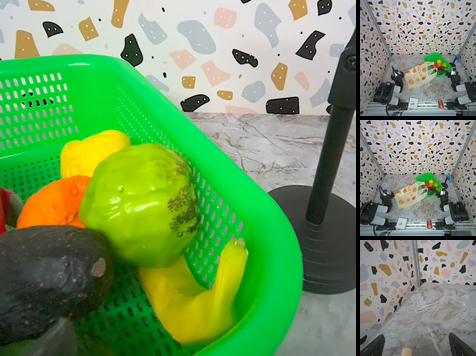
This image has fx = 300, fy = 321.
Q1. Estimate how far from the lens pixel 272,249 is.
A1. 143 mm from the camera.

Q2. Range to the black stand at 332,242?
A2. Roughly 243 mm from the viewpoint.

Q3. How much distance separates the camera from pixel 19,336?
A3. I'd say 170 mm.

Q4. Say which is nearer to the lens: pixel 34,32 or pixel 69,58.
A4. Pixel 69,58.

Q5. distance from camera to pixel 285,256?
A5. Estimated at 139 mm.

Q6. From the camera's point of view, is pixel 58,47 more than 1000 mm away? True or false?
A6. False

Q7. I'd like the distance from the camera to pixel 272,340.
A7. About 112 mm.

